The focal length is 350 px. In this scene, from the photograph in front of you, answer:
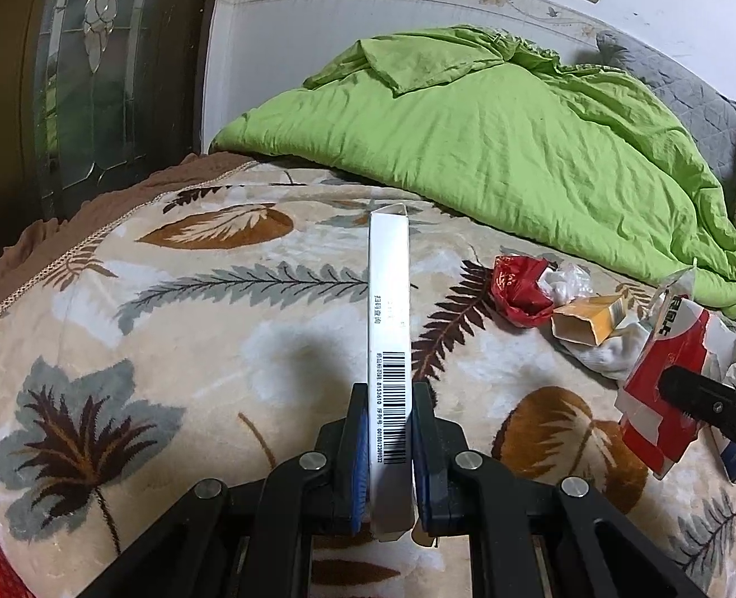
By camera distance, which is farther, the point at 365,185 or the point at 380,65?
the point at 380,65

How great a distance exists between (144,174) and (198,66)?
36.2 centimetres

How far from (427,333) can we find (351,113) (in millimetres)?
432

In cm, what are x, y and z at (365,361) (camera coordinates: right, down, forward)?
(-0.2, 3.9, 21.6)

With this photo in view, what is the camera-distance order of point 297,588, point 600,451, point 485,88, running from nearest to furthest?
1. point 297,588
2. point 600,451
3. point 485,88

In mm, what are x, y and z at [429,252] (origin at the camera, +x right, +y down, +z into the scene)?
(59, -45, 327)

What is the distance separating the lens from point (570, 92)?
0.61 metres

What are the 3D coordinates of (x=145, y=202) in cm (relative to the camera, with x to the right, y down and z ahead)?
(-30.1, -13.0, 38.0)

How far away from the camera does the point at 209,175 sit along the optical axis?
488 mm

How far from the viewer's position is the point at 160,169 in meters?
0.81

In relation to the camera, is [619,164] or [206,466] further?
[619,164]

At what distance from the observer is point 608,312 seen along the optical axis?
257mm

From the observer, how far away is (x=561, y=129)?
1.728 feet

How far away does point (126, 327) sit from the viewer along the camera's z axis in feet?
0.66

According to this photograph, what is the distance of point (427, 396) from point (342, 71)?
0.74m

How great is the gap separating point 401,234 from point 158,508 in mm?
159

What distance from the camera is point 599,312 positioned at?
24.9 centimetres

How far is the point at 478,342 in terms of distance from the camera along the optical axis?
0.26 meters

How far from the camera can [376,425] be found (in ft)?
0.32

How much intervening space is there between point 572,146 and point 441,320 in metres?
0.51

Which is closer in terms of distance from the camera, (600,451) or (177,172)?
(600,451)

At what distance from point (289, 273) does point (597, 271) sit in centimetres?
44.4

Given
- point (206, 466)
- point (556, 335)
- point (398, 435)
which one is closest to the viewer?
point (398, 435)
